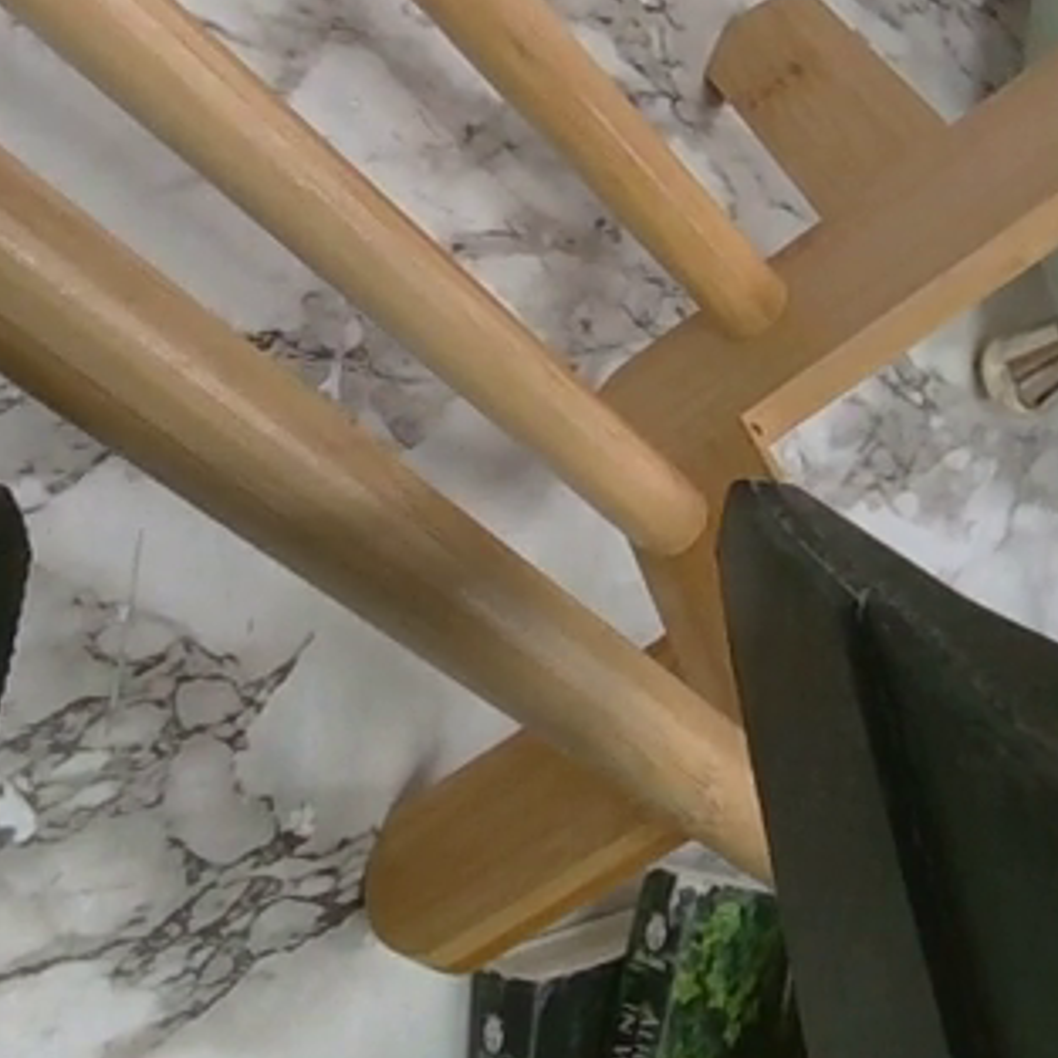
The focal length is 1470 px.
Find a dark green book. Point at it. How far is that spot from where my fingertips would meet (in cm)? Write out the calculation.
Where the fingertips would meet: pixel (366, 512), depth ≈ 14.9 cm
Dark green book: pixel (539, 1002), depth ≈ 27.2 cm
Ahead = object depth − fingertip depth = 27.2 − 14.9 = 12.3 cm
Right of the fingertips ≈ 2.6 cm
Down from the fingertips ≈ 10.7 cm
Total distance = √(ahead² + right² + down²) = √(12.3² + 2.6² + 10.7²) = 16.5 cm
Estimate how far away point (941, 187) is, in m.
0.235
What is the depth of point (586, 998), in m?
0.277
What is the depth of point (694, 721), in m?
0.179
